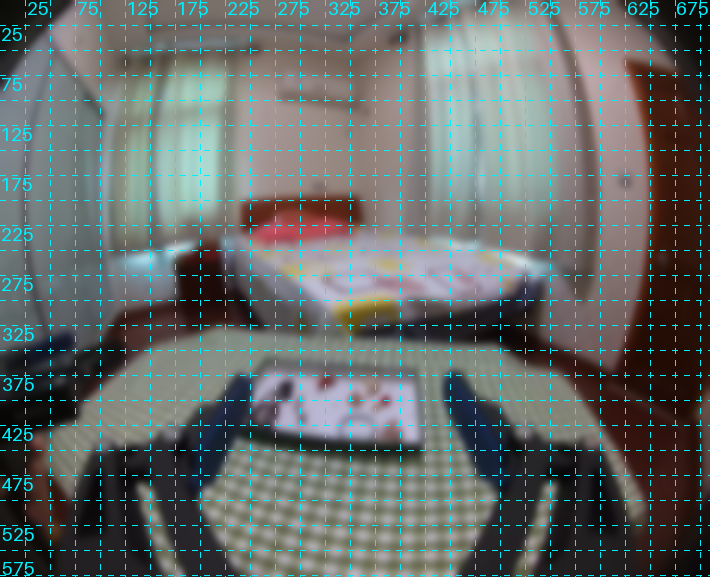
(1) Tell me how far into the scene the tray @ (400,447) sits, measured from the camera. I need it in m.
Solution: 0.37
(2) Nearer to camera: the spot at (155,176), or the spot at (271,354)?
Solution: spot at (271,354)
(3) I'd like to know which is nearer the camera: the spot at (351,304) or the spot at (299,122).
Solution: spot at (351,304)
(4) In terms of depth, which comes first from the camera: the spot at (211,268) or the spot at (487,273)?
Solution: spot at (487,273)
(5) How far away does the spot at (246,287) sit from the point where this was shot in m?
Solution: 1.88
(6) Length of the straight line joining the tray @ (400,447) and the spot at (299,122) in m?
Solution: 3.13
